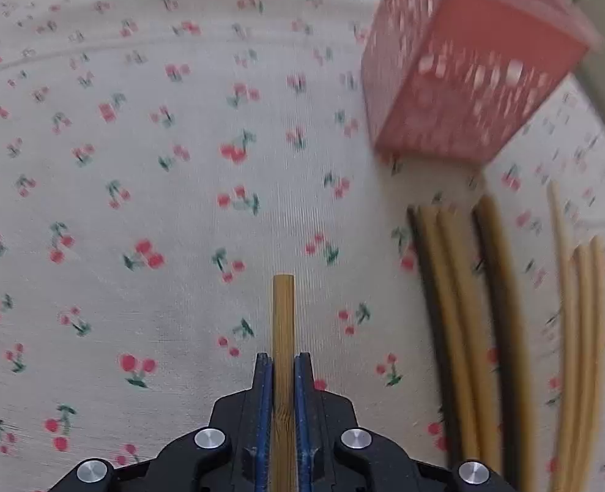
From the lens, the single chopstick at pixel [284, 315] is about 13 cm away.
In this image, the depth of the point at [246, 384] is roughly 13 cm.
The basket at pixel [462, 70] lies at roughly 13 cm from the camera.
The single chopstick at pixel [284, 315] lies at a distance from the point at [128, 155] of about 11 cm.
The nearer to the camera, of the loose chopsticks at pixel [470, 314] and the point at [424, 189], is the loose chopsticks at pixel [470, 314].
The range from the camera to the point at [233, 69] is 19 cm.
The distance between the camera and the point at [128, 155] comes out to 16 cm.
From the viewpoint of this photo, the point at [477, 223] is 17 cm away.
